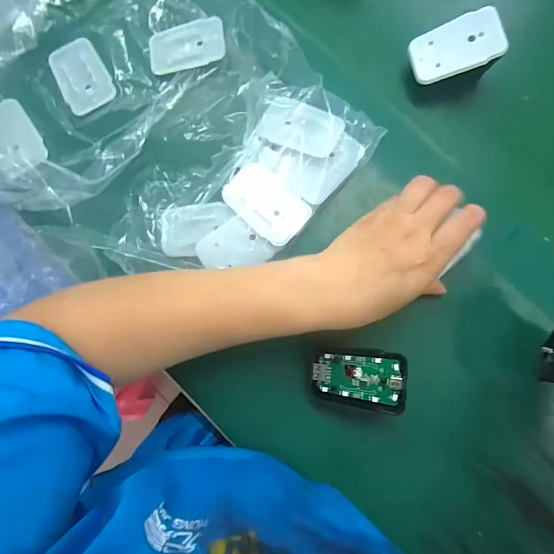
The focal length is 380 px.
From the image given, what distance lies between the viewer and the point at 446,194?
0.891 ft

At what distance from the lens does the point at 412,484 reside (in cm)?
30.5

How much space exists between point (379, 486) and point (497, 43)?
1.190 feet

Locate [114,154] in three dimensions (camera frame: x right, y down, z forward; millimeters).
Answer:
(-141, -107, 330)

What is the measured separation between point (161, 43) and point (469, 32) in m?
0.264

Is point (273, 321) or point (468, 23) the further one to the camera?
point (468, 23)

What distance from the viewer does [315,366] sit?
0.296 m

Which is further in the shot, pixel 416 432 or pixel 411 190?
pixel 416 432

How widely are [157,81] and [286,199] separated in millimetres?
162

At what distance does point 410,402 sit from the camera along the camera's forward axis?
0.319 metres

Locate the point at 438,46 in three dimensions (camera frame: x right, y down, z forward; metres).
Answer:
(0.133, -0.190, 0.315)

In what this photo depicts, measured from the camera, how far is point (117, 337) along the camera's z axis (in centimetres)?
24.4

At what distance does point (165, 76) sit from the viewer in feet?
1.125

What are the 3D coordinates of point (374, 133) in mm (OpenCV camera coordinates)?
(81, -119, 318)

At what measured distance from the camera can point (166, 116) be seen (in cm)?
33.4

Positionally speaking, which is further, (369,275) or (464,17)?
(464,17)

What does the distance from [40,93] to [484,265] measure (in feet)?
1.368

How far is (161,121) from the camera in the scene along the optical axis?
1.089 feet

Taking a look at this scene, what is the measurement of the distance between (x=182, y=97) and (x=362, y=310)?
0.245 m

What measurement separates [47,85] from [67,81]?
1.9 cm

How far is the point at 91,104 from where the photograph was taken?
343 mm
